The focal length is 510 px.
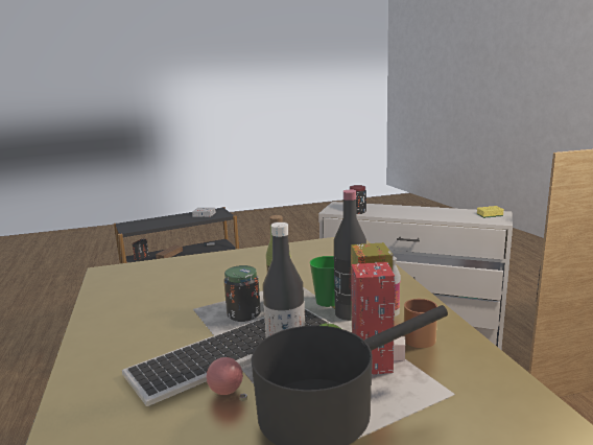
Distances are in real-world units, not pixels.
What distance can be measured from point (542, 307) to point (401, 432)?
1.597 m

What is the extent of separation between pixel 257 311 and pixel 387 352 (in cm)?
36.8

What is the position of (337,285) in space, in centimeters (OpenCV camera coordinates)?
(9.6, 14.7, 118.6)

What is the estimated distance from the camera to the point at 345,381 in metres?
0.948

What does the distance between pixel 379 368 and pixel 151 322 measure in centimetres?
56.9

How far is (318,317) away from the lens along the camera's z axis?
118.9 cm

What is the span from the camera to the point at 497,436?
808mm

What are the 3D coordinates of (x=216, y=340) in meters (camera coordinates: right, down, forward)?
(-0.171, 0.253, 1.106)

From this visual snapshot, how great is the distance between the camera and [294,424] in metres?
0.779

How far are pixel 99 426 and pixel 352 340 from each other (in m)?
0.457

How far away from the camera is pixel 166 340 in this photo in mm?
1153

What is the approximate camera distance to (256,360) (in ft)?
2.867

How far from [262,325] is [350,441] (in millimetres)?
404

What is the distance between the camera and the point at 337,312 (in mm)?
1208

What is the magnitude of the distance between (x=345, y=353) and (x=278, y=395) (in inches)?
7.74

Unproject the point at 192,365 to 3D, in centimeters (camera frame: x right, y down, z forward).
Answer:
(-20.5, 28.2, 101.6)

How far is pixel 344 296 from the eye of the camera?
118.0 cm

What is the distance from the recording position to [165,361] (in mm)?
1031
